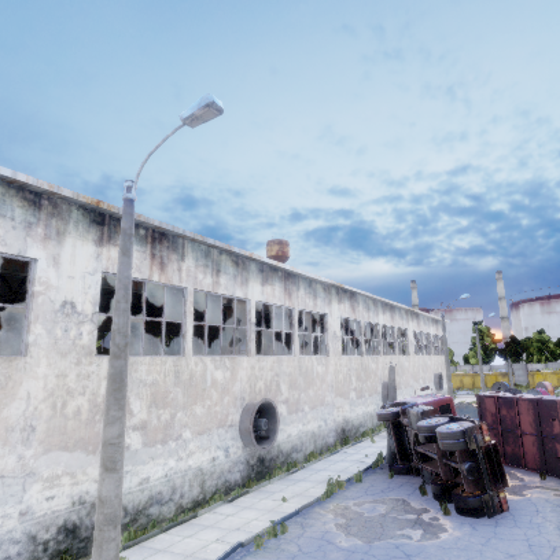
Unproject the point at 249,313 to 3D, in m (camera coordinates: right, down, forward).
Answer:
(-1.31, 1.55, 20.80)

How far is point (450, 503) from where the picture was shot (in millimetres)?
15208

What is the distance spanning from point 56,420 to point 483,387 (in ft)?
167

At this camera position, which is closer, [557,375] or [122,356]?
[122,356]

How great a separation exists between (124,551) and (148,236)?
31.6 ft

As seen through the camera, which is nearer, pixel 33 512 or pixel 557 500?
pixel 33 512

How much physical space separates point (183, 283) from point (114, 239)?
3.29 metres

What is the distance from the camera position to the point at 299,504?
53.5ft

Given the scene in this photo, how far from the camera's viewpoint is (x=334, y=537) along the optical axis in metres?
13.0

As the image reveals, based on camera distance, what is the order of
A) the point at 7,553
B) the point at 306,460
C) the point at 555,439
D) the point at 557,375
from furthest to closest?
the point at 557,375, the point at 306,460, the point at 555,439, the point at 7,553

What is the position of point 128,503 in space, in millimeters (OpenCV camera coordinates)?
(-4551, 6833, 14322)

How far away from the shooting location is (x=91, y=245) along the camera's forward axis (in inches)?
557

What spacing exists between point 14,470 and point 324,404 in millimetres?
17147

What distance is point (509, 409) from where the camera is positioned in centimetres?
1969

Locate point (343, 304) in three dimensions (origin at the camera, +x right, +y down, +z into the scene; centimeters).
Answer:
(455, 164, 3002)

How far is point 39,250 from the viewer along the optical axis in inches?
503

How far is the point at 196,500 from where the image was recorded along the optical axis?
658 inches

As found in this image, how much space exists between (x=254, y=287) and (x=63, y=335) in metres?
9.57

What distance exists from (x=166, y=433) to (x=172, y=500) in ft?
7.39

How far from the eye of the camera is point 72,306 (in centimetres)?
1343

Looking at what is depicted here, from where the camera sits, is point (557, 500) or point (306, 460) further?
point (306, 460)

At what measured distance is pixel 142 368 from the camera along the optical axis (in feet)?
50.1

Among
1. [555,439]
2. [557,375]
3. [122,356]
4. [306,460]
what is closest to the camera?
[122,356]
